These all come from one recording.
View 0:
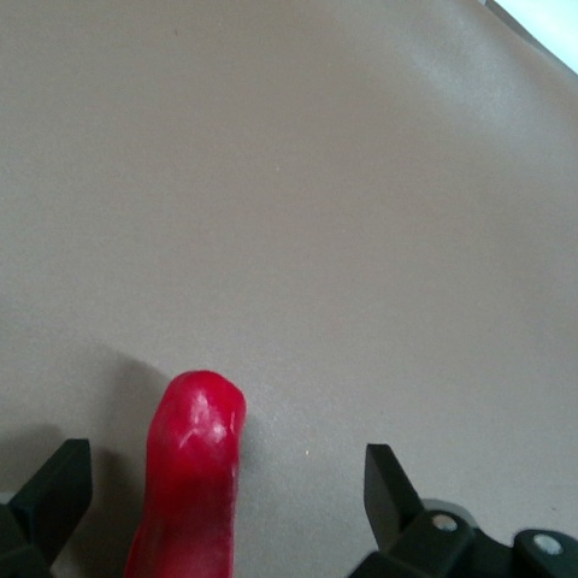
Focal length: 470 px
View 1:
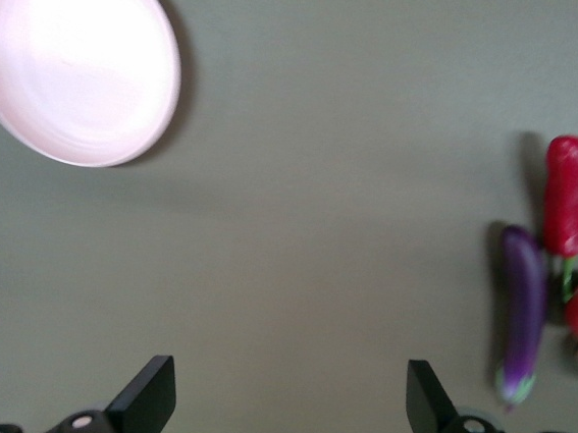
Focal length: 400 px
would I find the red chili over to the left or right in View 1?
right

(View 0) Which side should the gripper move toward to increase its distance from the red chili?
right

